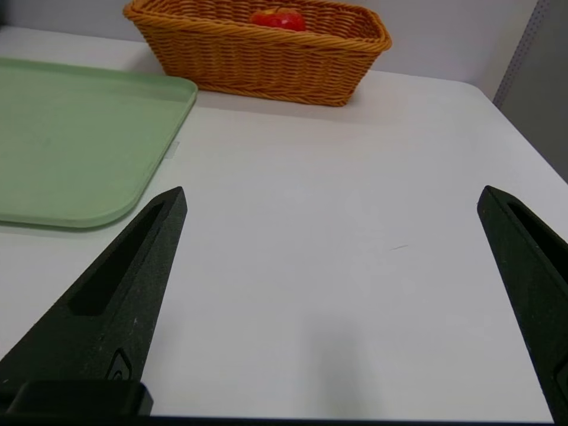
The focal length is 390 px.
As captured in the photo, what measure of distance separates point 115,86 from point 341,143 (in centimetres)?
27.0

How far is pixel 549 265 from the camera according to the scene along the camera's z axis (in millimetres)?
81

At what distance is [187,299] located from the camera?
230mm

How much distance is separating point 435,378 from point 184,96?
1.271 ft

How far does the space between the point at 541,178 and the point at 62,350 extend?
1.465 ft

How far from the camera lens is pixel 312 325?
0.736 ft

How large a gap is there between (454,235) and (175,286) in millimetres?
214

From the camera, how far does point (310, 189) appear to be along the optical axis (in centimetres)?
33.2

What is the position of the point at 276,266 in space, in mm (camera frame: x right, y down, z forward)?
(-5, 36, 257)

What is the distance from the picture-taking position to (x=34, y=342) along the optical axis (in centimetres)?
6.7

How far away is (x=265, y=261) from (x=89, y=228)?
0.125 metres

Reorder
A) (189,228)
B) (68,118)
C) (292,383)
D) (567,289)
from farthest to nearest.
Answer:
(68,118), (189,228), (292,383), (567,289)

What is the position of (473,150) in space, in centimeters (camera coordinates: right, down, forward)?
(21.1, -7.0, 41.9)

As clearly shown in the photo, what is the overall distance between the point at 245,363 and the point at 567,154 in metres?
0.903

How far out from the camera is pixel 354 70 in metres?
0.428

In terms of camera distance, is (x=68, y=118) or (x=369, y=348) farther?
(x=68, y=118)

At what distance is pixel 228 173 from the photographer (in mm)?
338

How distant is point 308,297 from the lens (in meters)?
0.240

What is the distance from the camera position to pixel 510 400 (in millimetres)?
197

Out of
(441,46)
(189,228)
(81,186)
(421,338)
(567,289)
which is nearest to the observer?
(567,289)

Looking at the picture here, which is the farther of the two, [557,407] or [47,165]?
[47,165]

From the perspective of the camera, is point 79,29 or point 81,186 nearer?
point 81,186

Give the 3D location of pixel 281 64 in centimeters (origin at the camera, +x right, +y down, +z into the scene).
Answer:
(-0.2, -16.6, 42.9)
